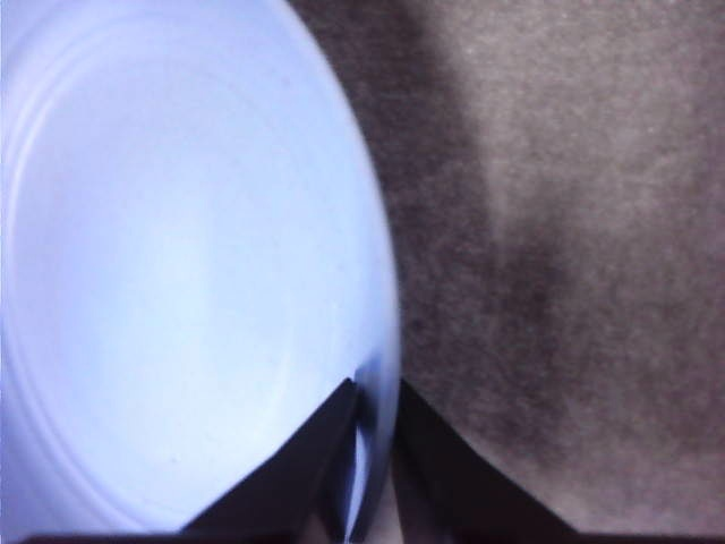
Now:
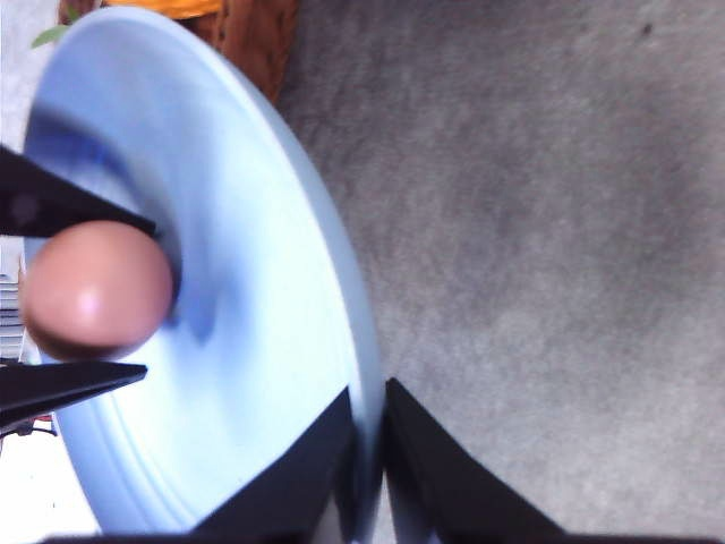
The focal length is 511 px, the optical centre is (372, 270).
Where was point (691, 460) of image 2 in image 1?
out of view
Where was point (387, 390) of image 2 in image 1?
on the gripper
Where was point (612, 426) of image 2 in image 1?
out of view
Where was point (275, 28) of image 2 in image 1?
out of view
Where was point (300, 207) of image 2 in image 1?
moved
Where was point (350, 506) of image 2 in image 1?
on the gripper
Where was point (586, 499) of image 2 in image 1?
out of view
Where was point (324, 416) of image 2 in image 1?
on the gripper
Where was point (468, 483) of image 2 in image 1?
on the gripper
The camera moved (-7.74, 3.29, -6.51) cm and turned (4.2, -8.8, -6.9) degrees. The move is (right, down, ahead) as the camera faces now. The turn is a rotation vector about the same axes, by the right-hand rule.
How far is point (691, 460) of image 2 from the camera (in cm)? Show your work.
In image 1: out of view, so can't triangulate
Depth: about 17.6 cm
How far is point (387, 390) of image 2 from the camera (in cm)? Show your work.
In image 1: it moves with the camera, so can't triangulate
Depth: about 11.5 cm
